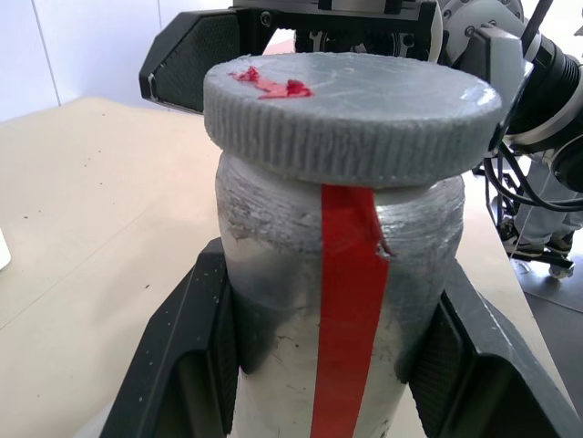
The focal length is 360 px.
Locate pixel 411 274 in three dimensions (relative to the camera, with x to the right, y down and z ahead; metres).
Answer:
(0.019, 0.009, 0.057)

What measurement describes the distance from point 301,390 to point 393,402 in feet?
0.078

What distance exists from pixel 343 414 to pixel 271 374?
0.017 m

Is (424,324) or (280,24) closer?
(424,324)

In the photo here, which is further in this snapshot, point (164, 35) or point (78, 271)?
point (78, 271)

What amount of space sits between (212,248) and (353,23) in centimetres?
9.5

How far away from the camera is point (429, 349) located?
0.068 metres

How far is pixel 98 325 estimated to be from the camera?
0.243 metres

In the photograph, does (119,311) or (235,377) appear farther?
(119,311)

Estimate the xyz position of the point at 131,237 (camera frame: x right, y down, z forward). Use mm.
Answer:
(-147, 16, 330)

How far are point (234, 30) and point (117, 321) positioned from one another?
216 millimetres

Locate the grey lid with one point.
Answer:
[351, 99]

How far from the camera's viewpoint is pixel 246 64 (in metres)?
0.069

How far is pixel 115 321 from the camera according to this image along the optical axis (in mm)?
247

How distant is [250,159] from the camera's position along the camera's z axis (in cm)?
5.5

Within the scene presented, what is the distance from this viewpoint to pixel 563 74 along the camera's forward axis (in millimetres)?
218

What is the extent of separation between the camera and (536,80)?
21.6 cm

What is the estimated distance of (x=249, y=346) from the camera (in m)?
0.071
